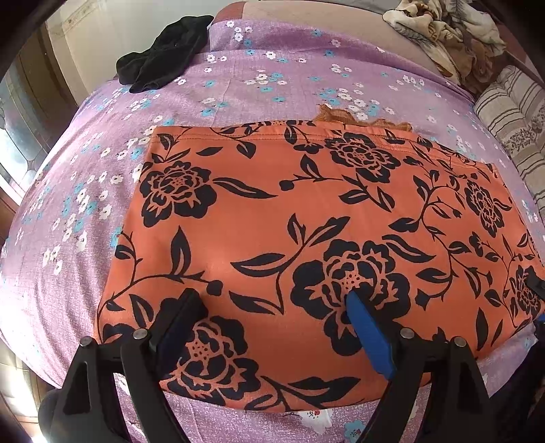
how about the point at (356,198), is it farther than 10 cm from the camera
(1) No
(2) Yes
2

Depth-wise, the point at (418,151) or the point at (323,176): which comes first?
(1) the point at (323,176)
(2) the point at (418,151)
1

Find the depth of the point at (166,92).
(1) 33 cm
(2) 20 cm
1

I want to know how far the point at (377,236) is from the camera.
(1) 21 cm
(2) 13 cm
2

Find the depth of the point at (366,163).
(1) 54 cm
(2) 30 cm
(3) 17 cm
3

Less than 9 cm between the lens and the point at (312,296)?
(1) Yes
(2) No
2

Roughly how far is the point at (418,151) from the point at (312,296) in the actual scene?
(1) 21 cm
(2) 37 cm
1

